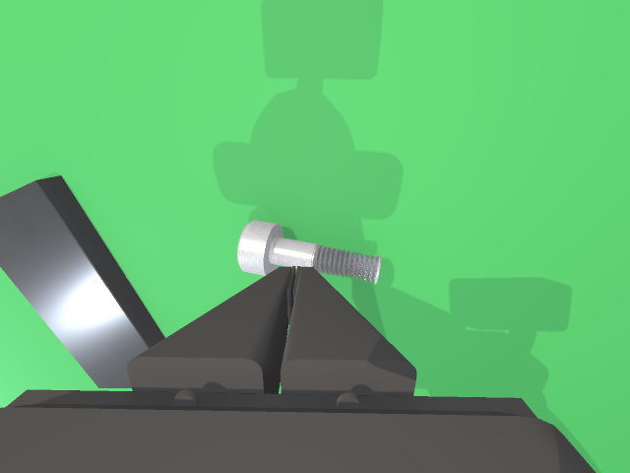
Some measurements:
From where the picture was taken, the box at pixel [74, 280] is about 25.8 cm away.
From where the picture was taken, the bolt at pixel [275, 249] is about 18.0 cm away.
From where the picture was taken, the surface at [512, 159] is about 15.0 cm away.
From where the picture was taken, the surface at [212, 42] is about 16.2 cm away.
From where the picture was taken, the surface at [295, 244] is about 18.0 cm away.
